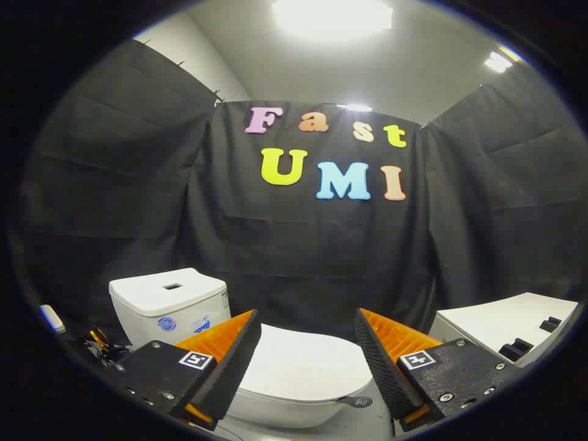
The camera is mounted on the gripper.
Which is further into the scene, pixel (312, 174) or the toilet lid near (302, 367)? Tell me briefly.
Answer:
That's pixel (312, 174).
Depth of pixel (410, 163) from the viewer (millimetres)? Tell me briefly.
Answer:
Roughly 1342 millimetres from the viewpoint.
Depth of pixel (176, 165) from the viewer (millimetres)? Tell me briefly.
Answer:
I'd estimate 1164 millimetres.
